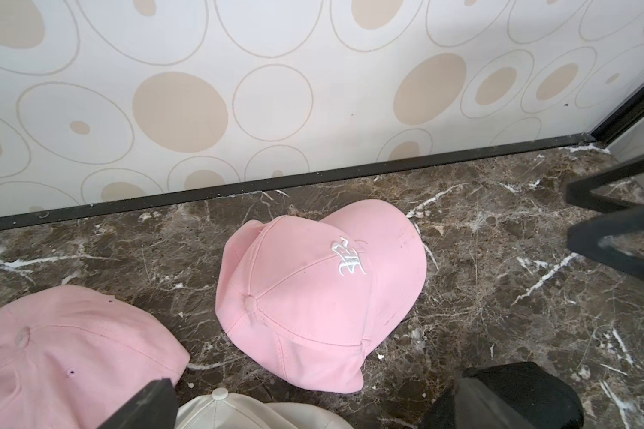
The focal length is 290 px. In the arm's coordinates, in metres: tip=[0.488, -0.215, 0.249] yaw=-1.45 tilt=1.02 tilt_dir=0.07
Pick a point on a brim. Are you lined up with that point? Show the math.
Brim: at (377, 226)
Where the gripper would land, going straight down: (294, 409)
Offset right in the image ≈ 0.098 m
Offset up in the image ≈ 0.186 m
Image right, in the arm's axes = (cos(yaw), sin(yaw)) = (cos(-1.45), sin(-1.45)) = (0.121, -0.993)
Image up, in the arm's axes = (-sin(yaw), cos(yaw)) = (0.993, 0.121)
Move = offset right · image right + offset up · image up = 0.098 · (0.121, -0.993) + 0.186 · (0.993, 0.121) = (0.197, -0.075) m
Target = tip + move = (0.488, -0.215) + (0.197, -0.075) = (0.685, -0.290) m
Distance to move = √(0.197² + (-0.075)²) = 0.211 m
Lined up (within 0.02 m)? 0.211 ≥ 0.02, so no
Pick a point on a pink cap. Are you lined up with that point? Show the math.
Pink cap: at (320, 285)
Where the gripper would land, going straight down: (294, 409)
Offset right in the image ≈ 0.019 m
Offset up in the image ≈ 0.093 m
Image right, in the arm's axes = (cos(yaw), sin(yaw)) = (cos(-1.45), sin(-1.45)) = (0.121, -0.993)
Image up, in the arm's axes = (-sin(yaw), cos(yaw)) = (0.993, 0.121)
Move = offset right · image right + offset up · image up = 0.019 · (0.121, -0.993) + 0.093 · (0.993, 0.121) = (0.095, -0.008) m
Target = tip + move = (0.488, -0.215) + (0.095, -0.008) = (0.583, -0.223) m
Distance to move = √(0.095² + (-0.008)²) = 0.095 m
Lined up (within 0.02 m)? 0.095 ≥ 0.02, so no
